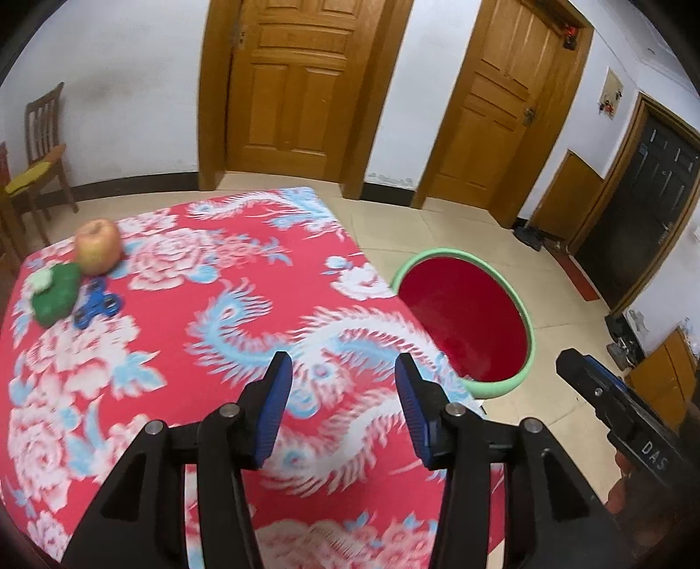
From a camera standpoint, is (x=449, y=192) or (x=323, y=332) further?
(x=449, y=192)

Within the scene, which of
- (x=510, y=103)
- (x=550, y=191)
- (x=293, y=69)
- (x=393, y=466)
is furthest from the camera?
(x=550, y=191)

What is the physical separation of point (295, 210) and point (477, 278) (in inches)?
12.77

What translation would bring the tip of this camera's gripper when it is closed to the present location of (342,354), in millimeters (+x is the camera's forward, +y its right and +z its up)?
(110, -4, -24)

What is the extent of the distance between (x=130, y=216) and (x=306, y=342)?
154.0 cm

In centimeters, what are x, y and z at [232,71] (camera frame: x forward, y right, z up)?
(106.6, -66.5, 126.5)

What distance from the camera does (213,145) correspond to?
1257 mm

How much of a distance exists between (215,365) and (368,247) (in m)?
1.141

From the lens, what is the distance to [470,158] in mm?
1653

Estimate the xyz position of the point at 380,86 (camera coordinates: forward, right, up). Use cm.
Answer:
(107.5, 17.0, 103.0)

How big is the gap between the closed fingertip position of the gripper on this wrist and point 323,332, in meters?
0.124

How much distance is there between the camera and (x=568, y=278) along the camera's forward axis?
1.675 metres

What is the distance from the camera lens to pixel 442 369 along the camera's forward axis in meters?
0.248

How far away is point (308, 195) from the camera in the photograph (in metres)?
0.426

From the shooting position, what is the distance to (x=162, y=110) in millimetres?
936

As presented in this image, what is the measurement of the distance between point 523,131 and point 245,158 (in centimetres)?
205.6

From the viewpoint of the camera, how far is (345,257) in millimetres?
335

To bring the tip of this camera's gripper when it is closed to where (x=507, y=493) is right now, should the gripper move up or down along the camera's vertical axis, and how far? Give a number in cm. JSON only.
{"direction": "down", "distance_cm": 2.3}

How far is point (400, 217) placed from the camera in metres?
1.563

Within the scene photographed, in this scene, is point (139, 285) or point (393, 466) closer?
point (393, 466)

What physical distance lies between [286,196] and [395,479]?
0.409 metres

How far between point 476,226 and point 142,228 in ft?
6.387

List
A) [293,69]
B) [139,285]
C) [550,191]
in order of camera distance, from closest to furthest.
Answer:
[139,285], [293,69], [550,191]

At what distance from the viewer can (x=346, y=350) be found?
0.801ft

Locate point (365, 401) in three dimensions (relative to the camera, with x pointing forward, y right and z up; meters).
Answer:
(0.213, 0.016, -0.094)

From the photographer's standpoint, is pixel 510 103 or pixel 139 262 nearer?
pixel 139 262

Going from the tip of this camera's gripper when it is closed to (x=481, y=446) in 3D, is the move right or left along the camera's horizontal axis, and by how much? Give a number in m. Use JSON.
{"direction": "right", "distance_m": 0.037}
